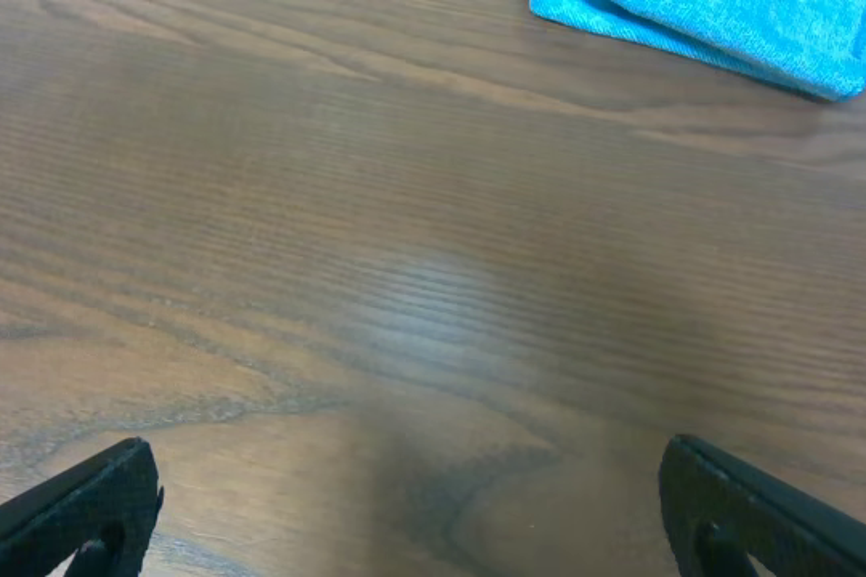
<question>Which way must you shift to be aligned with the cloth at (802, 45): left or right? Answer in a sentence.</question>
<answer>To grasp the cloth, the jaws have to slide right.</answer>
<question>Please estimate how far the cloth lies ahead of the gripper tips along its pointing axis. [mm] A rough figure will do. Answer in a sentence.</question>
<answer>In the gripper's forward direction, the gap from the tips to the cloth measures 254 mm.</answer>
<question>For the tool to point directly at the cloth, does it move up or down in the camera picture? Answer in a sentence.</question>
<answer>From the wrist cam's viewpoint, getting the tool on the cloth means going up.</answer>
